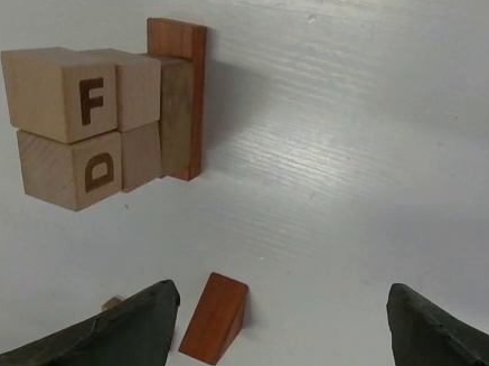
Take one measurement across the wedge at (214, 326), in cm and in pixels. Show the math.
Physical span ≈ 6.0 cm
Edge pixels: (200, 361), (235, 280)
Span in pixels = √((235 - 200)² + (361 - 280)²) = 88 px
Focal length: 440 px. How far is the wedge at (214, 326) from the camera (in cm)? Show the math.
Depth = focal length × physical span / span in pixels = 440 × 6.0 / 88 = 30.0 cm
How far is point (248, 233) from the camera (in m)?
0.293
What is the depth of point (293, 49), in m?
0.232
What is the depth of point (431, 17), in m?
0.204
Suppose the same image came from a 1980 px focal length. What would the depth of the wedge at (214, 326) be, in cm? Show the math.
Depth = focal length × physical span / span in pixels = 1980 × 6.0 / 88 = 135.0 cm
